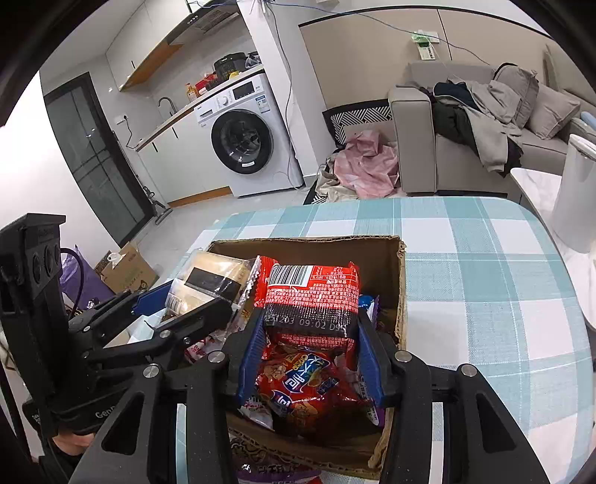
What's the z-distance of the red snack packet seen at <311, 294> from the camera, in centimetres?
Answer:
12 cm.
What's the z-distance of the spot at <117, 271> from the camera, in centimetres?
Answer:
119 cm.
What's the z-distance of the spot at <291, 196> from the camera, in centimetres?
Answer:
195 cm.
What's the z-distance of the spot at <265, 68> from the camera, in centimetres?
Answer:
129 cm.
What's the z-distance of the spot at <475, 348> from the camera, in centimetres?
Answer:
18 cm.
What's the z-distance of the spot at <268, 179> from the camera, in centimetres?
Answer:
204 cm.
